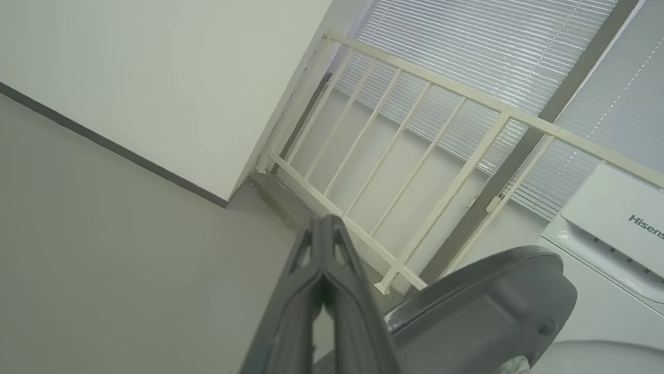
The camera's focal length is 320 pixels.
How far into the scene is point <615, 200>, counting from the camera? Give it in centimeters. 43.8 centimeters
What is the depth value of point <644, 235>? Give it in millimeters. 416 millimeters
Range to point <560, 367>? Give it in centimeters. 46.0 centimeters
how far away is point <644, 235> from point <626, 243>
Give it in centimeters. 2.4 centimeters
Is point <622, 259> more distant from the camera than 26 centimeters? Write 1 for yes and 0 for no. 1
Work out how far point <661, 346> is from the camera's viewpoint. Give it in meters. 0.394 meters
